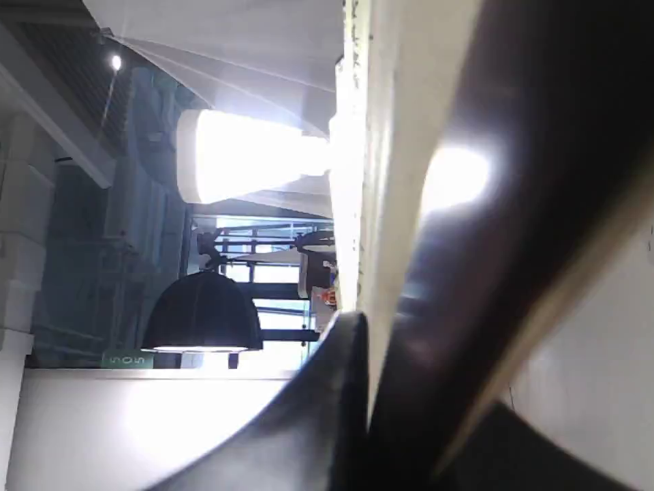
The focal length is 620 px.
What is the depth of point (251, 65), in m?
2.14
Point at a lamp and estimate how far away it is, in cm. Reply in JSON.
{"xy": [204, 321], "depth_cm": 419.6}
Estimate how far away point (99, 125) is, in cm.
515.7
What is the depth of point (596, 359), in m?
0.67
